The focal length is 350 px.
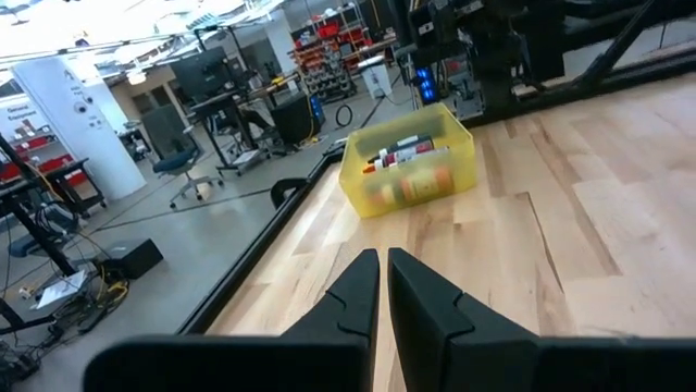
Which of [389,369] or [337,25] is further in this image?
[337,25]

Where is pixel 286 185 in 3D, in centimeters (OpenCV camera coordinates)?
(-12.1, -2.5, 66.0)

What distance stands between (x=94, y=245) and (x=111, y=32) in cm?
324.3

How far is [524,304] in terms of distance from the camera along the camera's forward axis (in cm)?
27.7

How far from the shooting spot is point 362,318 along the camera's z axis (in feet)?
0.209

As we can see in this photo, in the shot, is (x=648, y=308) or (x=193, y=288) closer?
(x=648, y=308)

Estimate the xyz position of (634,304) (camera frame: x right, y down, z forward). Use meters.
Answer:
(0.198, 0.073, 0.244)

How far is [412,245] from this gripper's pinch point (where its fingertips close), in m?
0.300

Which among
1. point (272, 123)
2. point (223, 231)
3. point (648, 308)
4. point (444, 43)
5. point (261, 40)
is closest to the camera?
point (648, 308)

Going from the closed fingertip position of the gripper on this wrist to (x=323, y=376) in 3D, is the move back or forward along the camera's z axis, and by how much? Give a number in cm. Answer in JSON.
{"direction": "back", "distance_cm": 7.4}

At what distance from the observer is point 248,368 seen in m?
0.035

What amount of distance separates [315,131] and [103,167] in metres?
3.303

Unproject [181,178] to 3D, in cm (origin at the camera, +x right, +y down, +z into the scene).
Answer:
(-250.1, -31.1, 516.1)

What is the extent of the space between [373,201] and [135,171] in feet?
19.842

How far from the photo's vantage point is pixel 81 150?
5055mm

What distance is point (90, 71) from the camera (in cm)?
494.2

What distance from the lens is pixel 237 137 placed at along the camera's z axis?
490.2 centimetres

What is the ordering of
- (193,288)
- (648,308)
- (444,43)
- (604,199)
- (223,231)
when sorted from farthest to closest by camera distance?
(223,231)
(193,288)
(444,43)
(604,199)
(648,308)

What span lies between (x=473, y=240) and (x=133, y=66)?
240.69 inches

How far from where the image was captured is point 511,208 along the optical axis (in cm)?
39.5

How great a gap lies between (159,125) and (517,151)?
4561mm

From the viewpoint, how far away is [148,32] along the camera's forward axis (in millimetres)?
4979

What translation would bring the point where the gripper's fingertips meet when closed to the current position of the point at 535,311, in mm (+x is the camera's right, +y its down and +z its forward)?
(131, 67, 158)

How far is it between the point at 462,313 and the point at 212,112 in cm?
472.1

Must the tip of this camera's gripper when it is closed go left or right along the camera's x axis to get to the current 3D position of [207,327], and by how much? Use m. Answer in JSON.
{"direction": "left", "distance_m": 0.173}

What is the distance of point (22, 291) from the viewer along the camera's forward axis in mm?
3098
